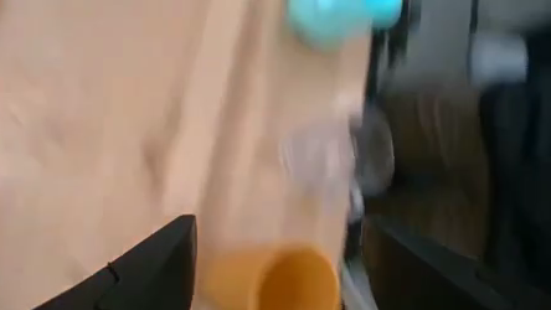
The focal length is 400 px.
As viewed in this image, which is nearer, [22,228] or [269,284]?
[22,228]

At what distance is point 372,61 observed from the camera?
1.722 ft

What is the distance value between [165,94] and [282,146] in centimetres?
13.3

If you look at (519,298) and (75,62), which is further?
(75,62)

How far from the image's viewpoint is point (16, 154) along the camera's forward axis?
10.41 inches

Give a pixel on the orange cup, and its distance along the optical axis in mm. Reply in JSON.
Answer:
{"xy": [278, 298], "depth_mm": 335}

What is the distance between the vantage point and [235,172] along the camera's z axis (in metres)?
0.376

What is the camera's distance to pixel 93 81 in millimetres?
303

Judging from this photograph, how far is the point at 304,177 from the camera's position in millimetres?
429

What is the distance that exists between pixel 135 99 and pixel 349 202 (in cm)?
26.6

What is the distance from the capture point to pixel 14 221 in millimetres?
259

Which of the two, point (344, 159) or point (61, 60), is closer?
point (61, 60)

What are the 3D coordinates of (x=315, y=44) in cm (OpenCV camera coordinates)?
(4.4, -12.5, 46.0)

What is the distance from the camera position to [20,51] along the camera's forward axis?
27.3cm

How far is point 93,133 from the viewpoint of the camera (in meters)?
0.299

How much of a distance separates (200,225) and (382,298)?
0.885 ft

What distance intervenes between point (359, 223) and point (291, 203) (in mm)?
106

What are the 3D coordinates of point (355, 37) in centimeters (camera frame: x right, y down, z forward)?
(9.8, -14.5, 50.9)
